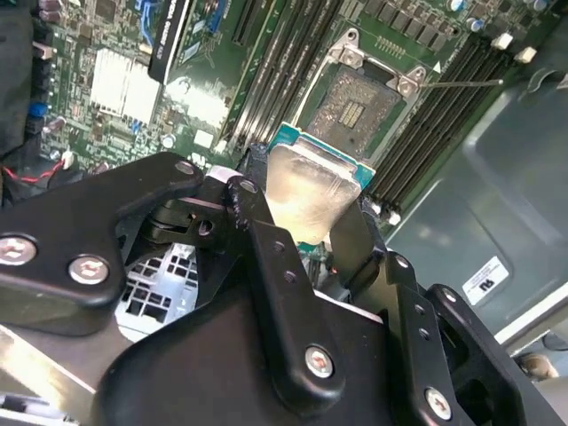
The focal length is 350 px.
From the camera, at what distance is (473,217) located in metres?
0.240

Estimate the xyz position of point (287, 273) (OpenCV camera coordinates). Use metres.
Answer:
(0.001, 0.014, 0.080)

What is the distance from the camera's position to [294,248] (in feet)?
0.294

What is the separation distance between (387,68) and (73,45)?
218 mm

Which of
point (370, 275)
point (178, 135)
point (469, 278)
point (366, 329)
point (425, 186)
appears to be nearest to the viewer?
point (366, 329)

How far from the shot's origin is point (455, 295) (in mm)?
114

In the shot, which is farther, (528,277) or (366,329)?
(528,277)

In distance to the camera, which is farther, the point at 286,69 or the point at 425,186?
the point at 425,186

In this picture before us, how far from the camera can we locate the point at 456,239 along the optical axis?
0.248m

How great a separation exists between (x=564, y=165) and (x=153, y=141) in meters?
0.276

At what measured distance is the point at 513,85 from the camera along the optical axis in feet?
0.819

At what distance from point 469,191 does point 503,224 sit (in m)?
0.044

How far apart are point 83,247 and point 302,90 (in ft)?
0.721

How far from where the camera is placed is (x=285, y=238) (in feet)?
0.301

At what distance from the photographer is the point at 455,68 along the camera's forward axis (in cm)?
24.5

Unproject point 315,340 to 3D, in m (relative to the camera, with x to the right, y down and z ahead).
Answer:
(0.006, 0.024, 0.065)

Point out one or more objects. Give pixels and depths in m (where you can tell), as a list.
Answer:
- dark square [106,10]
- cpu [311,188]: 0.145 m

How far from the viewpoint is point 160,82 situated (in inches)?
7.46
